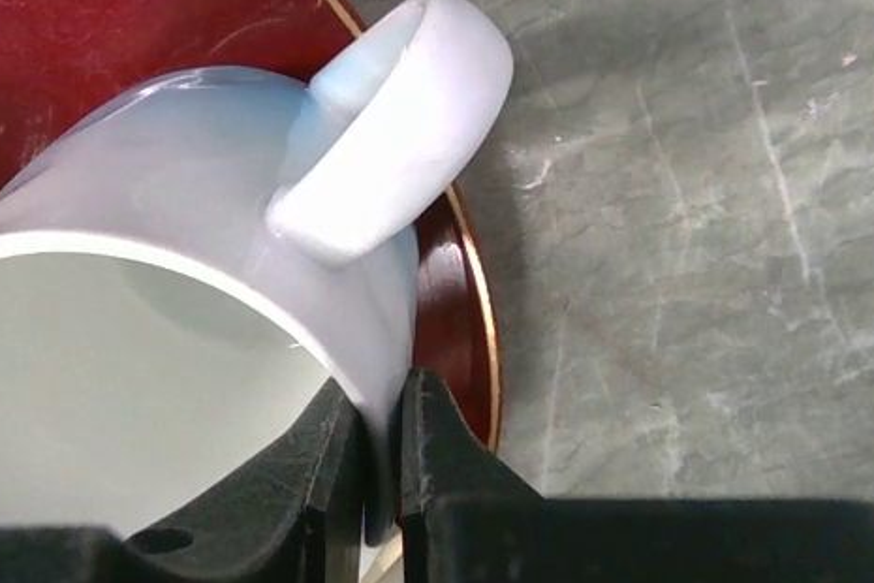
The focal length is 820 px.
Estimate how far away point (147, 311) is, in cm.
19.3
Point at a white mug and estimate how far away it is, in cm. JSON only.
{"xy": [115, 333], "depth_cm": 18.6}
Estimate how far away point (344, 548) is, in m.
0.113
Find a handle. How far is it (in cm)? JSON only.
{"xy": [414, 83], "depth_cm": 11.7}
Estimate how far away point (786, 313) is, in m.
0.204
